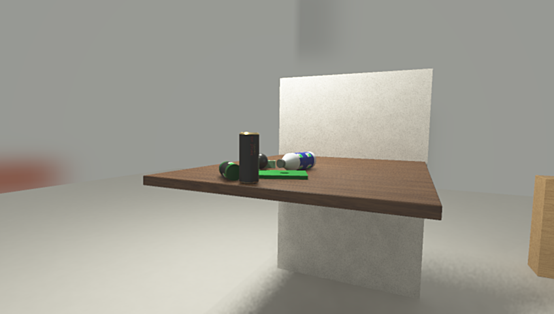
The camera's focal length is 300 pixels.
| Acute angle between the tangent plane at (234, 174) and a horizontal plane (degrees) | 90 |
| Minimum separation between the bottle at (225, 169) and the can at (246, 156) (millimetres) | 14 |
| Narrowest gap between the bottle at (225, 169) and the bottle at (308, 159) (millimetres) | 163 |
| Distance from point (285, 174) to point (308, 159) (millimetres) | 240 |
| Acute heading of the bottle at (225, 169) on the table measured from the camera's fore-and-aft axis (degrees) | 25 |
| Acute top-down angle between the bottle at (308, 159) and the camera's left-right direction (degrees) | 53 |
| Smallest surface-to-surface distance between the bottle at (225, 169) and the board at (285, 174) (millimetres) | 16 |
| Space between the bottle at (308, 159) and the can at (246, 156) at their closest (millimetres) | 189 |
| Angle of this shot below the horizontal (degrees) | 5 |
